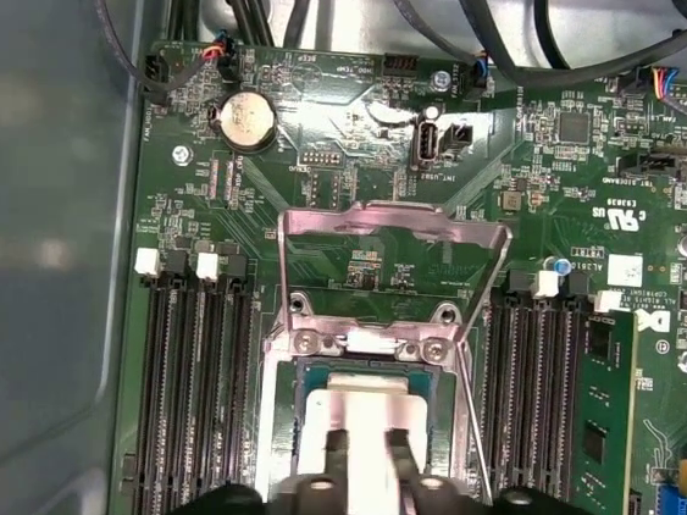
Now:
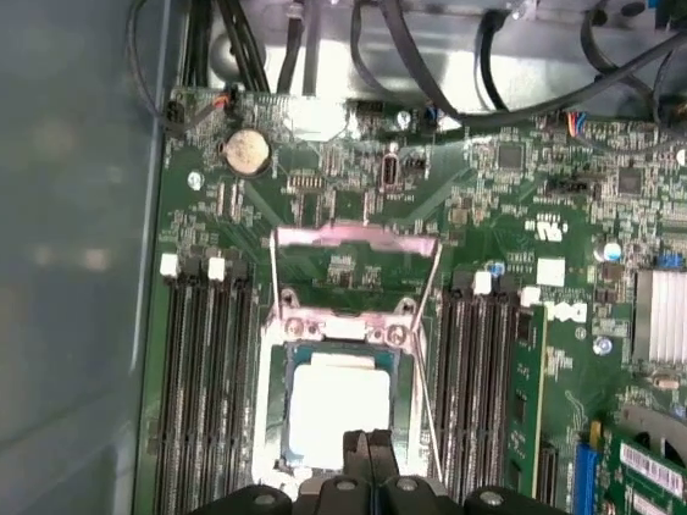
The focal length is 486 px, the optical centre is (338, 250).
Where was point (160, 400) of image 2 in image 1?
[137, 431]
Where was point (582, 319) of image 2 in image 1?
[664, 329]
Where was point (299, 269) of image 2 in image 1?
[312, 266]
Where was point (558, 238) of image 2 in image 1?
[634, 228]
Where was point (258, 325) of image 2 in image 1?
[260, 337]
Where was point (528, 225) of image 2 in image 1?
[597, 212]
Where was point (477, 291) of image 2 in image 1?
[541, 294]
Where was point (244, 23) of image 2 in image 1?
out of view
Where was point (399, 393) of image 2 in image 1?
[438, 423]
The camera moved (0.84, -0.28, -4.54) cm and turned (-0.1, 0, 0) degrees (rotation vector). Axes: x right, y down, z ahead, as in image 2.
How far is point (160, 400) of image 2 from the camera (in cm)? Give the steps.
Match in image 1: (137, 431)
Lens distortion: small
With the camera's turn undone = (137, 431) rotated by (0.1, 0, 0) degrees = (137, 430)
Disparity in y = 430 - 400 = 30 px
Pixels from centre = 430 - 250 = 180 px
Depth = (focal length * move down - pixels from centre * move ahead) / disparity = (486 * (-0.28) - 180 * (-4.54)) / 30 = (-136.08 - (-817.2)) / 30 = 681.12 / 30 = 22.7 cm
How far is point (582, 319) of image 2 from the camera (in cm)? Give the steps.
Match in image 1: (664, 329)
Lens distortion: small
With the camera's turn undone = (664, 329) rotated by (0.1, 0, 0) degrees = (664, 328)
Disparity in x = 664 - 582 = 82 px
Pixels from centre = 664 - 338 = 326 px
Depth = (focal length * move right - pixels from centre * move ahead) / disparity = (486 * 0.84 - 326 * (-4.54)) / 82 = (408.24 - (-1480.04)) / 82 = 1888.28 / 82 = 23.0 cm
